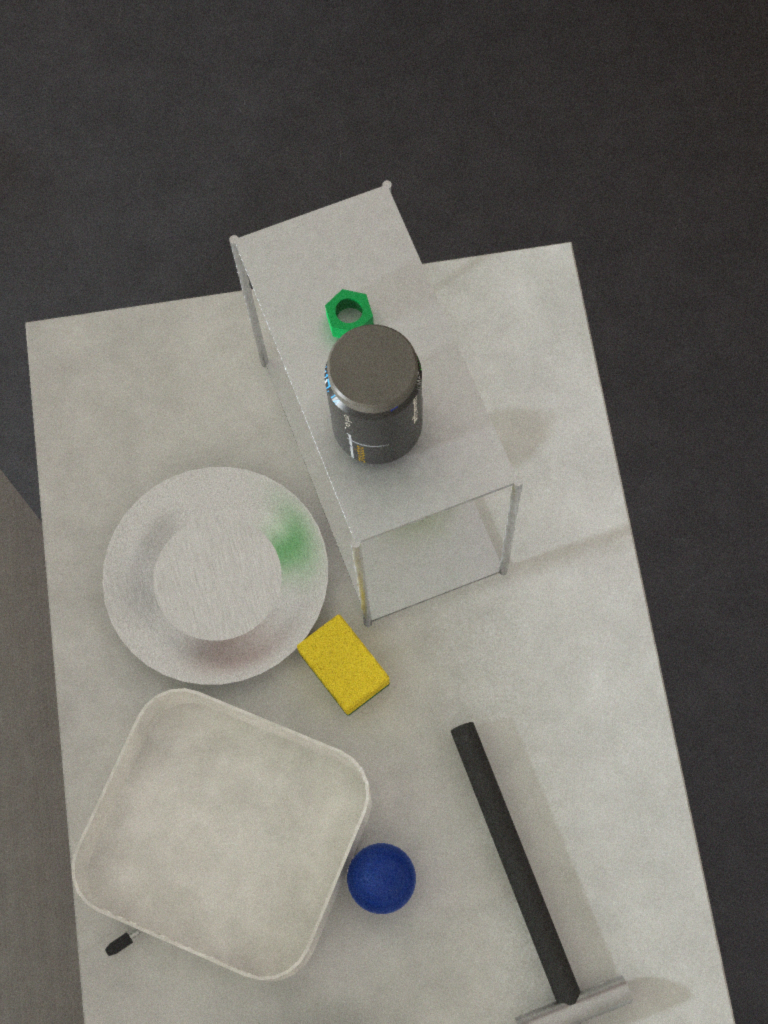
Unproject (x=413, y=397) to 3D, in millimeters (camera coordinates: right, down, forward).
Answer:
(24, -93, 1258)

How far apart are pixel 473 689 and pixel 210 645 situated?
274 mm

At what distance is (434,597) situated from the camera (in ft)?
5.297

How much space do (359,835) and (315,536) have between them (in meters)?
0.312

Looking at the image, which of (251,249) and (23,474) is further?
(23,474)

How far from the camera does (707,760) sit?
2.286m

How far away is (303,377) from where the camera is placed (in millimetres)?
1387

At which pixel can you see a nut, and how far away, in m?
(344, 303), 1.396 m

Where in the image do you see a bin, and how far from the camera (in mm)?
(223, 834), 1543 mm

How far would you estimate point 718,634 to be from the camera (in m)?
2.344

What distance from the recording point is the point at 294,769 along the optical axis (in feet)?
5.121

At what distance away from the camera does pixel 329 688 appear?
155.9 cm

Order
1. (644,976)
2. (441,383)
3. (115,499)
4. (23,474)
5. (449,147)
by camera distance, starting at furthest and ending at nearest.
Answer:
(449,147) → (23,474) → (115,499) → (644,976) → (441,383)

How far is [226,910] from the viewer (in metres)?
1.520

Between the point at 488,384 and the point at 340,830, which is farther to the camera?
the point at 488,384

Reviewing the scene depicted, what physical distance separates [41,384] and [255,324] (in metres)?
0.271

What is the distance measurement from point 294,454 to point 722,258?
1.142 meters

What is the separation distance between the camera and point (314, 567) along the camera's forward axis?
161.2cm

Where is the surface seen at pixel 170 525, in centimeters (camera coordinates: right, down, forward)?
(-22.6, 1.4, 164.1)
